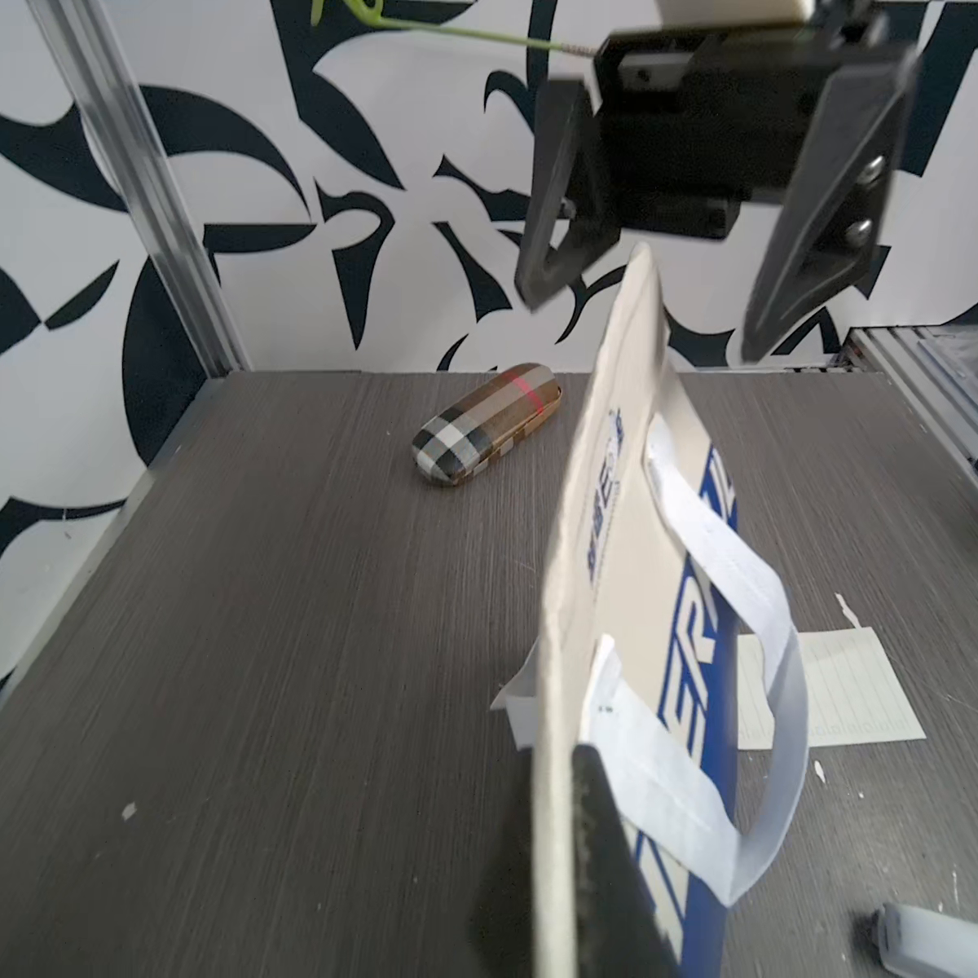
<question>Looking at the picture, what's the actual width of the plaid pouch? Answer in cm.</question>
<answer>6.0 cm</answer>
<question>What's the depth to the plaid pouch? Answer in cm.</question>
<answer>46.5 cm</answer>
